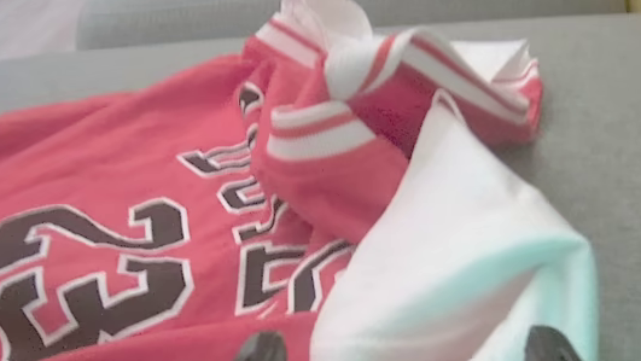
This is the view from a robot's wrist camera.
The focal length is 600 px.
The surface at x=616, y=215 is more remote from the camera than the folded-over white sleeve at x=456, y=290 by 70 mm.
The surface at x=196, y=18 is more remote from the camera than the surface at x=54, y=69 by 177 mm.
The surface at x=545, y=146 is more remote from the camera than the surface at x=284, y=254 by 40 mm.
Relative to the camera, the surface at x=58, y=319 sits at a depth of 222 mm.
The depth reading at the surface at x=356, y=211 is 202 mm.
